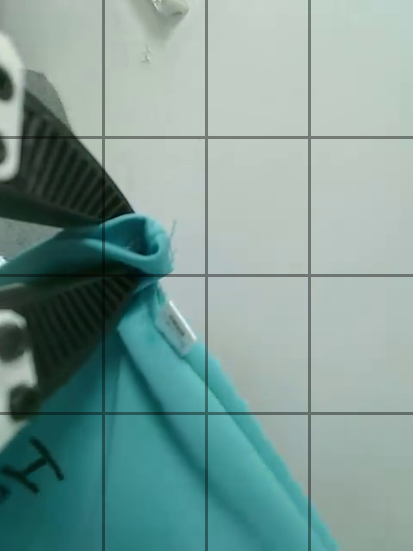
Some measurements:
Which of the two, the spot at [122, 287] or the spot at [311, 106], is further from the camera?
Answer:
Looks like the spot at [311, 106].
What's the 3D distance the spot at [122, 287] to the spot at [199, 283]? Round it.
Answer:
It's about 49 cm.
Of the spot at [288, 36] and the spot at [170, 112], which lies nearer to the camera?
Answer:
Pretty sure it's the spot at [288, 36].
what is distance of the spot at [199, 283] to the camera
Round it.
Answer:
Close to 60 cm.
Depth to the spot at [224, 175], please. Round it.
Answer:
Depth: 56 cm.
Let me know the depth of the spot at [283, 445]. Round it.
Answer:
Maybe 57 cm.
